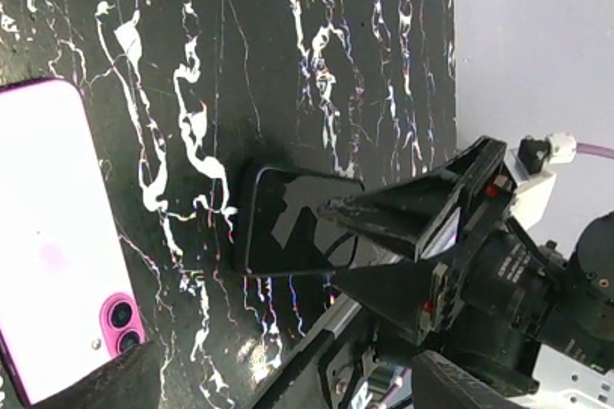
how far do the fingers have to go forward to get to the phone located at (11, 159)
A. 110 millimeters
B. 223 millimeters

A. 110 millimeters

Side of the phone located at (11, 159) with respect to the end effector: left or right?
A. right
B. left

B. left

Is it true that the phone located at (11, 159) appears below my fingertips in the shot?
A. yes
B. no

B. no

